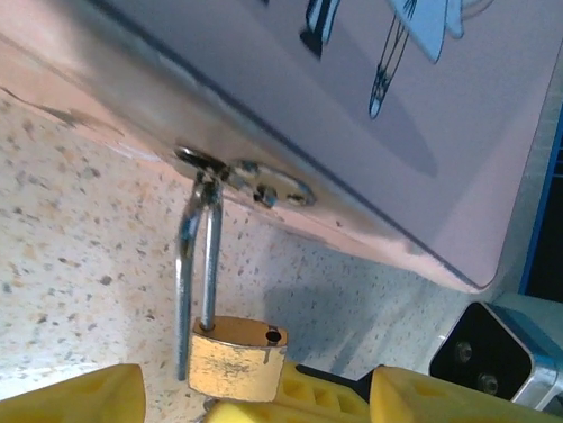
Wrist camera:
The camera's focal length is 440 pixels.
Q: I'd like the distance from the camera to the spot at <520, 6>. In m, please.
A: 0.144 metres
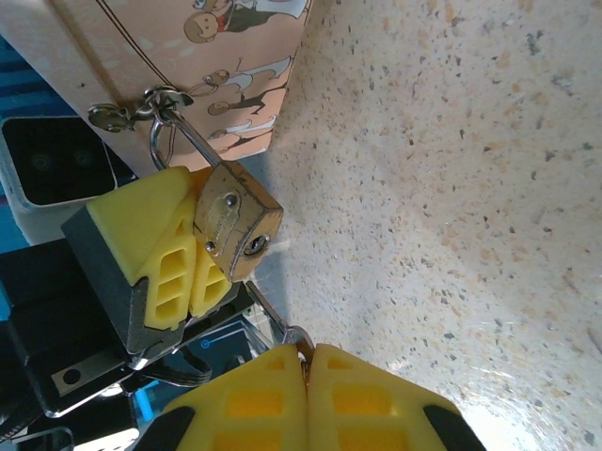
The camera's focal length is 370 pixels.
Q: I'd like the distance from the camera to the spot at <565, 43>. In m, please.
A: 0.072 metres
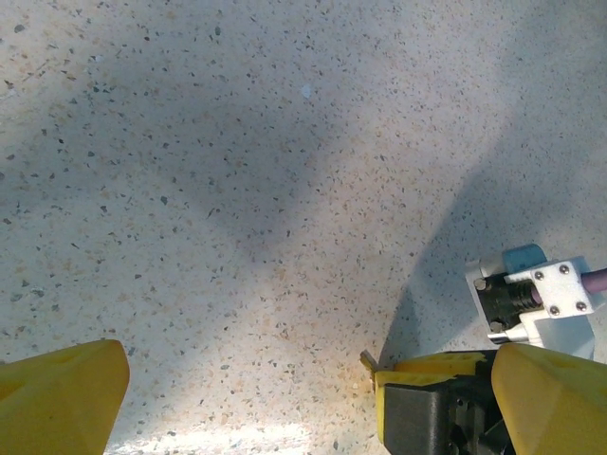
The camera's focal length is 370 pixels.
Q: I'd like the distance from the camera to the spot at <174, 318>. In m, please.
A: 0.185 metres
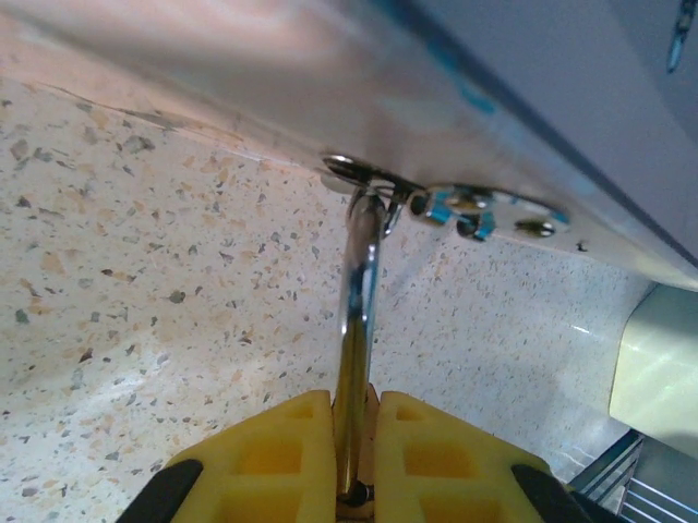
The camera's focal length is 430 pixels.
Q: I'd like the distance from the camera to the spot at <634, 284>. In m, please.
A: 0.365 metres
